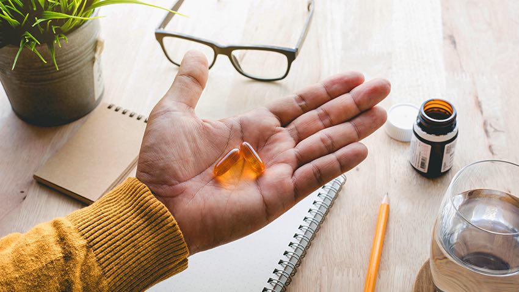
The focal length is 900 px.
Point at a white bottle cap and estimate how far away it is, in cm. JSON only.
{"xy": [401, 121], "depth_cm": 80.5}
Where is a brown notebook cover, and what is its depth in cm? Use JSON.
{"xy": [96, 154], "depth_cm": 79.8}
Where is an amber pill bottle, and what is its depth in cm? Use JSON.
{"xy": [434, 138], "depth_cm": 73.9}
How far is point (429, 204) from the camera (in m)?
0.76
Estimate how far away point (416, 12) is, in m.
0.91
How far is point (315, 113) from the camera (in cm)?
76.2
